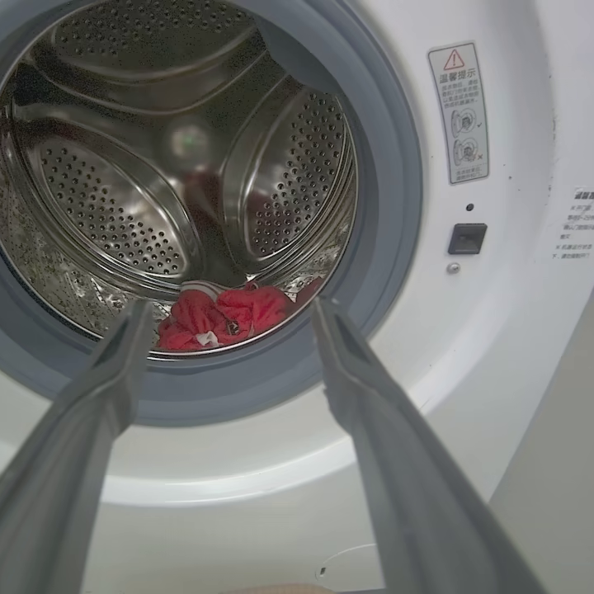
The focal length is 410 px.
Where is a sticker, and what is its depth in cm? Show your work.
Pixel: (459, 112)
Edges: (450, 46), (474, 180)
Size in pixels = sqrt((474 - 450)**2 + (180 - 46)**2) = 136 px
True size ~ 8.2 cm
Distance = focal length * true size / size in pixels = 410 * 8.2 / 136 = 24.7 cm
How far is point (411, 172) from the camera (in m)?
0.254
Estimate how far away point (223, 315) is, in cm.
50.5
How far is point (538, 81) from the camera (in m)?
0.220
